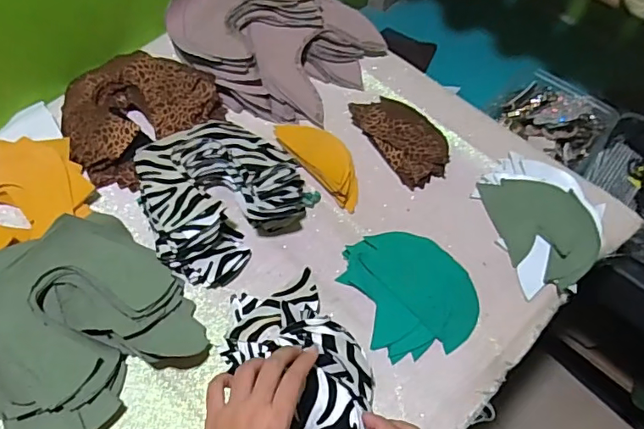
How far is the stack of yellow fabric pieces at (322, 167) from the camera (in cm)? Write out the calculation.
Endpoints: (275, 126), (354, 209)
Actual size ≈ 13.8 cm
Size in the image = sqrt((354 - 275)^2 + (209 - 126)^2) = 115 px
Focal length ≈ 520 px
Distance = focal length * actual size / size in the image = 520 * 13.8 / 115 = 62.4 cm
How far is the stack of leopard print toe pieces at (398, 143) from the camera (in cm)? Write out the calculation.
Endpoints: (350, 102), (421, 188)
Actual size ≈ 14.0 cm
Size in the image = sqrt((421 - 350)^2 + (188 - 102)^2) = 112 px
Distance = focal length * actual size / size in the image = 520 * 14.0 / 112 = 65.0 cm
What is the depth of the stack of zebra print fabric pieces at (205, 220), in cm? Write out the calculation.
Endpoints: (162, 262), (288, 153)
Actual size ≈ 18.7 cm
Size in the image = sqrt((288 - 162)^2 + (262 - 153)^2) = 167 px
Distance = focal length * actual size / size in the image = 520 * 18.7 / 167 = 58.2 cm
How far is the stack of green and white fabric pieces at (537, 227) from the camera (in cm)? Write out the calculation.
Endpoints: (505, 157), (575, 291)
Actual size ≈ 16.8 cm
Size in the image = sqrt((575 - 505)^2 + (291 - 157)^2) = 151 px
Distance = focal length * actual size / size in the image = 520 * 16.8 / 151 = 57.9 cm
